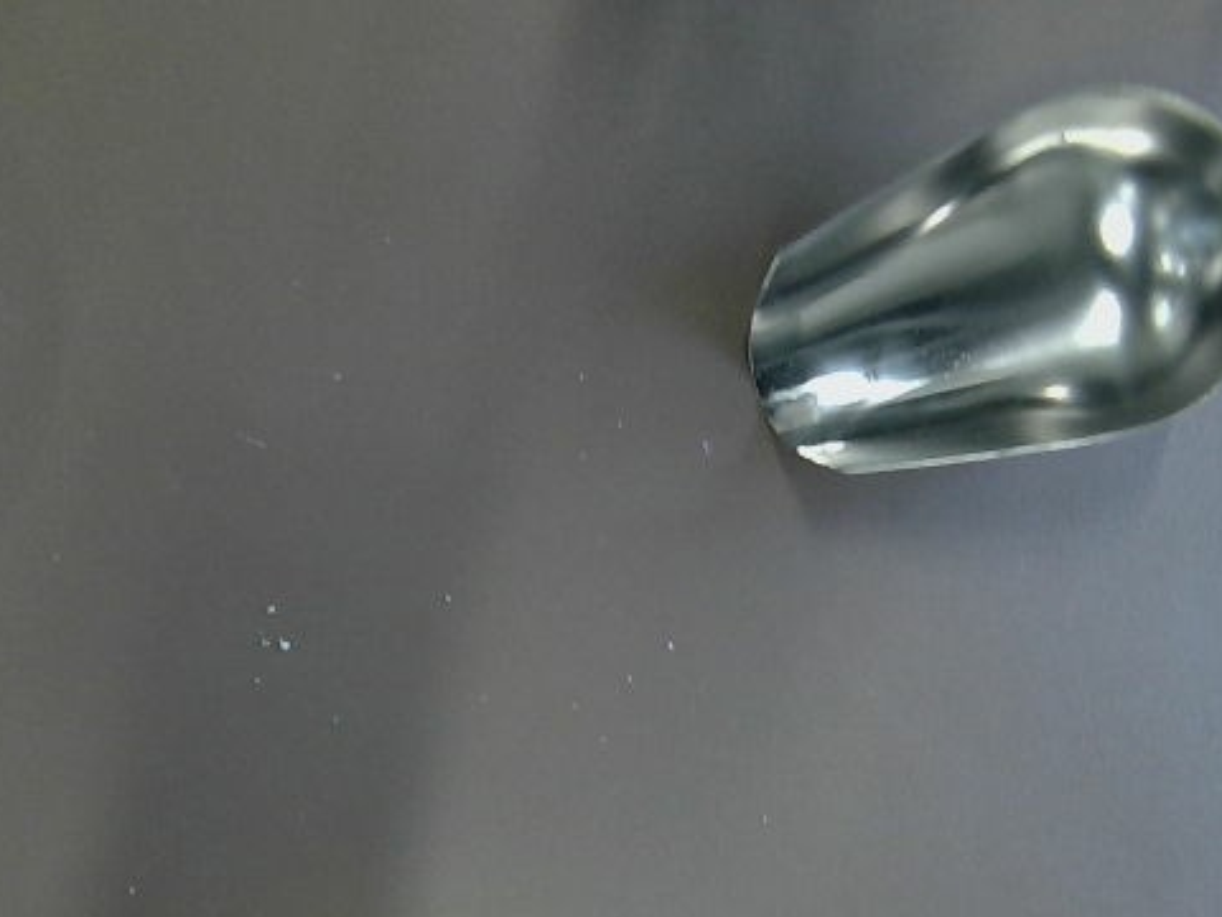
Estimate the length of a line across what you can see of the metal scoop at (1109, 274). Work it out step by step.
Real size ≈ 9.7 cm
Endpoints: (1022, 113), (1181, 406)
Size in the image = sqrt((1181 - 1022)^2 + (406 - 113)^2) = 333 px
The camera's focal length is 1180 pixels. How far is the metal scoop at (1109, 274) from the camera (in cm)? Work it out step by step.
Distance = focal length * real size / size in the image = 1180 * 9.7 / 333 = 34.4 cm
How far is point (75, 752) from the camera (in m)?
0.358
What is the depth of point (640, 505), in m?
0.369
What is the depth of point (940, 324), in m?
0.351
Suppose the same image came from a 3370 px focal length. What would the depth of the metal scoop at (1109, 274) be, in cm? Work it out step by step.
Distance = focal length * real size / size in the image = 3370 * 9.7 / 333 = 98.2 cm
